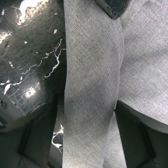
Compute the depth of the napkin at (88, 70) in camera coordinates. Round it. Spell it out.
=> Twelve centimetres
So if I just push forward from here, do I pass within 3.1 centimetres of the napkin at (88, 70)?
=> No
